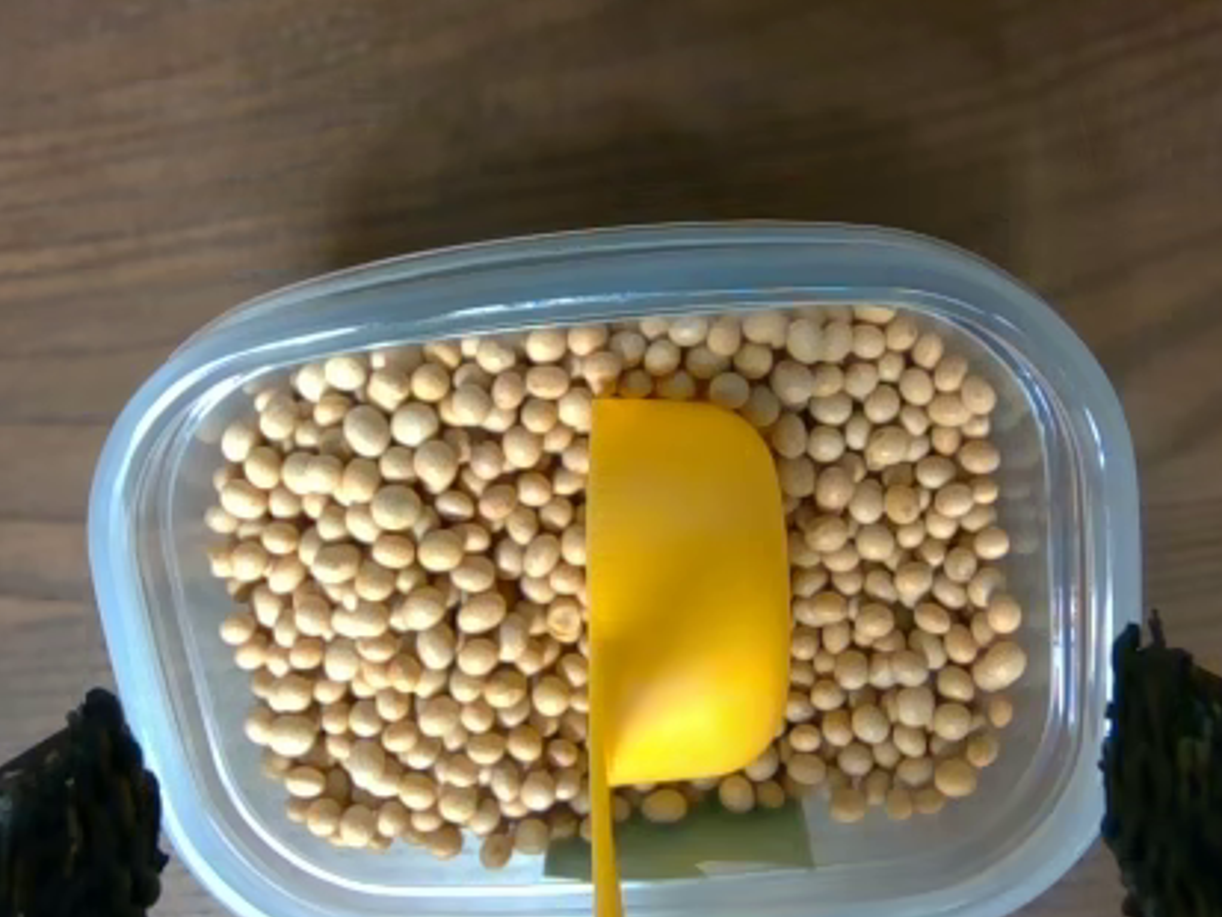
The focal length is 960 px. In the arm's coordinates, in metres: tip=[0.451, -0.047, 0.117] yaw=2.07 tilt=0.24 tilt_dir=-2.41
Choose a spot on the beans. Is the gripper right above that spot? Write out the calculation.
Beans: at (400, 601)
Going straight down, the gripper lands at: (615, 581)
Gap right in the picture ≈ -0.037 m
Gap up in the picture ≈ -0.009 m
Picture right, in the arm's axes = (cos(yaw), sin(yaw)) = (cos(2.07), sin(2.07)) = (-0.479, 0.878)
Picture up, in the arm's axes = (-sin(yaw), cos(yaw)) = (-0.878, -0.479)
Move = gap right × picture right + gap up × picture up = -0.037 × (-0.479, 0.878) + (-0.009) × (-0.878, -0.479) = (0.026, -0.028) m
New position = tip + move = (0.451, -0.047) + (0.026, -0.028) = (0.477, -0.075) m
Distance to move = √(0.026² + (-0.028)²) = 0.038 m
Lined up (within 0.02 m)? 0.038 ≥ 0.02, so no
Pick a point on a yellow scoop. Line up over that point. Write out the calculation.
Yellow scoop: at (690, 587)
Going straight down, the gripper lands at: (615, 581)
Gap right in the picture ≈ 0.011 m
Gap up in the picture ≈ -0.001 m
Picture right, in the arm's axes = (cos(yaw), sin(yaw)) = (cos(2.07), sin(2.07)) = (-0.479, 0.878)
Picture up, in the arm's axes = (-sin(yaw), cos(yaw)) = (-0.878, -0.479)
Move = gap right × picture right + gap up × picture up = 0.011 × (-0.479, 0.878) + (-0.001) × (-0.878, -0.479) = (-0.004, 0.010) m
New position = tip + move = (0.451, -0.047) + (-0.004, 0.010) = (0.447, -0.037) m
Distance to move = √((-0.004)² + 0.010²) = 0.011 m
Lined up already (within 0.02 m)? 0.011 < 0.02, so yes
